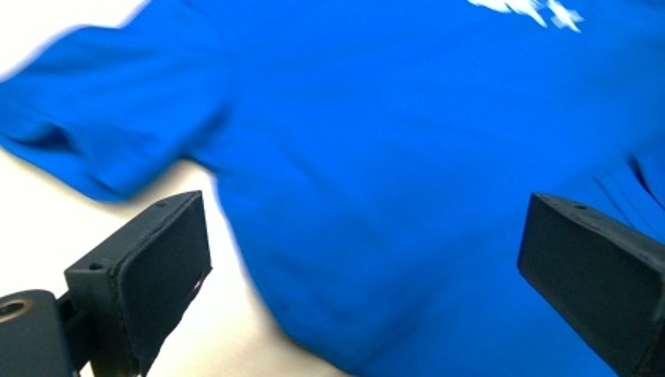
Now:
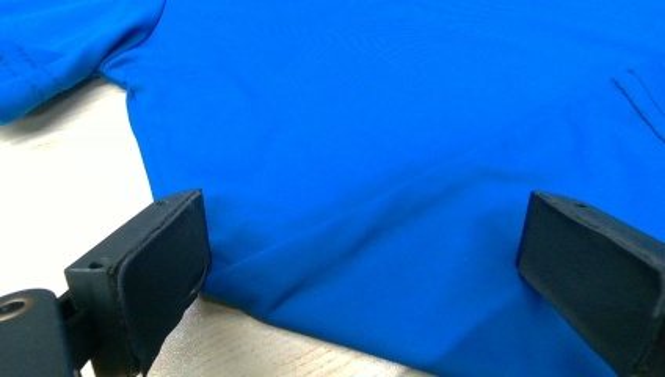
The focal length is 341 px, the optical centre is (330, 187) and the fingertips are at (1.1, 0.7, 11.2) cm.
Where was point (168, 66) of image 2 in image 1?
[250, 148]
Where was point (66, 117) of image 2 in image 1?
[163, 190]
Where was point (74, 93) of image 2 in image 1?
[169, 168]
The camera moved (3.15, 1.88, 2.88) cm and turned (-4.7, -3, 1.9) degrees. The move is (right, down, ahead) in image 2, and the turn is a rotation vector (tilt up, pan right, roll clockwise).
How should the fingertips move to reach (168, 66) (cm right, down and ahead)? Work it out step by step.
Same point in image 1: (250, 148)
Lens distortion: small
Without the rotation = (250, 148) rotated by (4.7, 3, -1.9) degrees = (266, 122)
Disparity in x = 266 - 168 = 98 px
Pixels from centre = 266 - 330 = -64 px
Depth = (focal length * move right - pixels from centre * move ahead) / disparity = (341 * 3.15 - (-64) * 2.88) / 98 = (1074.15 - (-184.32)) / 98 = 1258.47 / 98 = 12.8 cm
Right of the camera = (x - centre x) * depth / focal length = (168 - 330) * 12.8 / 341 = -6.1 cm
Down from the camera = (y - centre y) * depth / focal length = (66 - 187) * 12.8 / 341 = -4.5 cm
Offset = (right, down, depth) - fingertips = (-6.1, -4.5, 12.8) - (1.1, 0.7, 11.2) = (-7.2, -5.2, 1.6) cm
Would the fingertips close on that exact spot? no
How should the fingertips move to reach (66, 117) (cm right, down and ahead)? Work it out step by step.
Same point in image 1: (163, 190)
Lens distortion: small
Without the rotation = (163, 190) rotated by (4.7, 3, -1.9) degrees = (184, 167)
Disparity in x = 184 - 66 = 118 px
Pixels from centre = 184 - 330 = -146 px
Depth = (focal length * move right - pixels from centre * move ahead) / disparity = (341 * 3.15 - (-146) * 2.88) / 118 = (1074.15 - (-420.48)) / 118 = 1494.63 / 118 = 12.7 cm
Right of the camera = (x - centre x) * depth / focal length = (66 - 330) * 12.7 / 341 = -9.8 cm
Down from the camera = (y - centre y) * depth / focal length = (117 - 187) * 12.7 / 341 = -2.6 cm
Offset = (right, down, depth) - fingertips = (-9.8, -2.6, 12.7) - (1.1, 0.7, 11.2) = (-10.9, -3.3, 1.5) cm
Would the fingertips close on that exact spot? no
